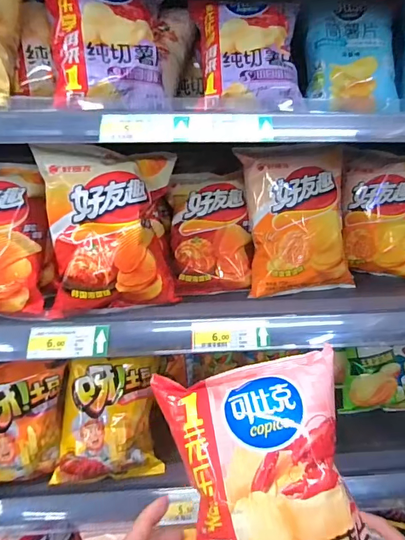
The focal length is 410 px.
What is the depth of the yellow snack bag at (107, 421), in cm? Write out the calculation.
Edge pixels: (105, 358), (105, 479)
Physical span: about 17.2 cm
Span in the image = 479 - 358 = 121 px
Depth = focal length * physical span / span in the image = 410 * 17.2 / 121 = 58.3 cm
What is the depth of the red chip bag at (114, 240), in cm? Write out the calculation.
Edge pixels: (91, 144), (91, 311)
Physical span: about 21.0 cm
Span in the image = 311 - 144 = 167 px
Depth = focal length * physical span / span in the image = 410 * 21.0 / 167 = 51.6 cm
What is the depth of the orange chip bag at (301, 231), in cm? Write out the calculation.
Edge pixels: (287, 145), (304, 290)
Physical span: about 21.9 cm
Span in the image = sqrt((304 - 287)^2 + (290 - 145)^2) = 146 px
Depth = focal length * physical span / span in the image = 410 * 21.9 / 146 = 61.5 cm
